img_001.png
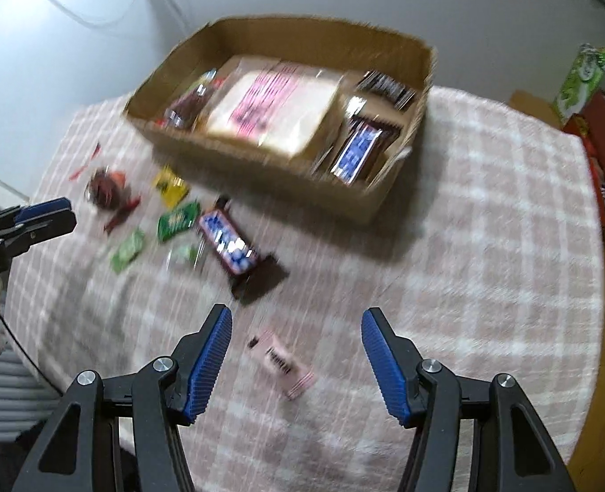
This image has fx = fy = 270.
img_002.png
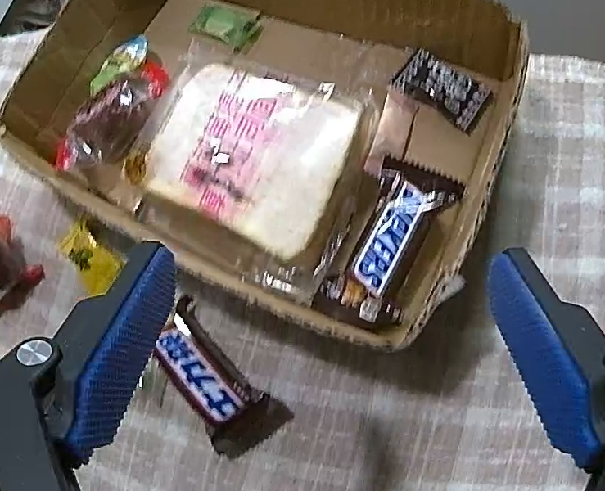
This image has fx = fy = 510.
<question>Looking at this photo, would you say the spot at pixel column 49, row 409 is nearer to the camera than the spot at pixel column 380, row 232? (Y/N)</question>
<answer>Y.</answer>
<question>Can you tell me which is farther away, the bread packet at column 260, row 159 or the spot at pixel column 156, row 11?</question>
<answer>The spot at pixel column 156, row 11.</answer>
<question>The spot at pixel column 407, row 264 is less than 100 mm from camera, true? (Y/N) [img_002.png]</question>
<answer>N.</answer>
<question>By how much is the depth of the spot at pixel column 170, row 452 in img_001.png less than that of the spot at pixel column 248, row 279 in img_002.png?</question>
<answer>195 mm.</answer>
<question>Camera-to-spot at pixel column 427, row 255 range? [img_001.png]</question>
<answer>179 mm.</answer>
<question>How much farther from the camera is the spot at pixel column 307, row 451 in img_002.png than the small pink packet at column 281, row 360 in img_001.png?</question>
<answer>65 mm.</answer>
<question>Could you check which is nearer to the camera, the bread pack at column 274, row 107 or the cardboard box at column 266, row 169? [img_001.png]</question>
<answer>The cardboard box.</answer>
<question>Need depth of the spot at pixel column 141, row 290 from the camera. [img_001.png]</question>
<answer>208 mm.</answer>
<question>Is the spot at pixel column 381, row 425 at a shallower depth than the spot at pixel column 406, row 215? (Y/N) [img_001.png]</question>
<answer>Y.</answer>
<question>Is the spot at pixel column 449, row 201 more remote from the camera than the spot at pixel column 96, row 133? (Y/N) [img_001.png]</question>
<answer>N.</answer>
